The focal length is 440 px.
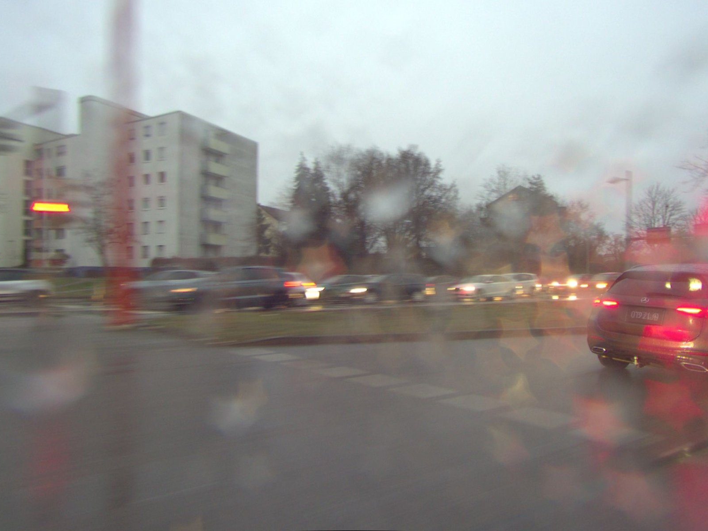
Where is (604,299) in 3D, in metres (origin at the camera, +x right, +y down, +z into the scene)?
(3.16, 0.41, 5.51)

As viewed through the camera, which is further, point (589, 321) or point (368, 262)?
point (368, 262)

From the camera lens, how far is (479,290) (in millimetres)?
23461

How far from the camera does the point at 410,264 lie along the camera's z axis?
45.9 meters

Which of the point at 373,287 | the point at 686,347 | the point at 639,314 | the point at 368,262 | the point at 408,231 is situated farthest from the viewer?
the point at 408,231

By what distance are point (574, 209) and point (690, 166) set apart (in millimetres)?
24690

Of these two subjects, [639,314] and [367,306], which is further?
[367,306]

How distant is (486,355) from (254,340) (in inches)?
169

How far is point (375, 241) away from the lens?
4708cm

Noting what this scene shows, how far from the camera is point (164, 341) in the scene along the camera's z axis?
27.1 feet

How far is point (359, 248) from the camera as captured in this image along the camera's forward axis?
4593cm

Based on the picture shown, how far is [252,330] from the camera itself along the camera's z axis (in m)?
8.93

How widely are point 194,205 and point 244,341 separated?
1859 inches

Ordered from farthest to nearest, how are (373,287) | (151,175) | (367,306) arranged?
(151,175), (373,287), (367,306)

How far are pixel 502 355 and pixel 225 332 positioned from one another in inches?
208

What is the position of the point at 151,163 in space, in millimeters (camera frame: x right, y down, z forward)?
(-23984, -11636, 51551)

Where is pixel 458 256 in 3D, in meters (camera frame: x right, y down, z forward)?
(12.32, -0.97, 51.37)

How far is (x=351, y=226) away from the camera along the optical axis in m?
40.0

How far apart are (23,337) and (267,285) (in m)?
7.36

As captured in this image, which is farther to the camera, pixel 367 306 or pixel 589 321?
pixel 367 306

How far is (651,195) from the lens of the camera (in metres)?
5.26

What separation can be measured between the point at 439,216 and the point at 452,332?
3765 cm

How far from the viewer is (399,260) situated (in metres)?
46.0
